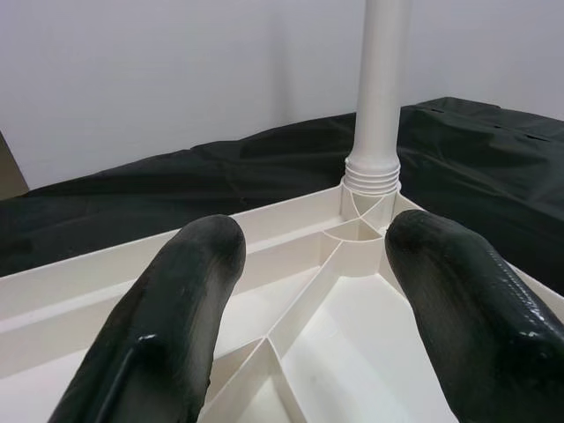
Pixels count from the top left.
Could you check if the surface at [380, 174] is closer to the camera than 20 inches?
Yes
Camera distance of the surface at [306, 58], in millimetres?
501
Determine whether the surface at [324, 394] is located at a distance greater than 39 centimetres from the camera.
No
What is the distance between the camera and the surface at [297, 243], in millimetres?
282
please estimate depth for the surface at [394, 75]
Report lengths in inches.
10.8
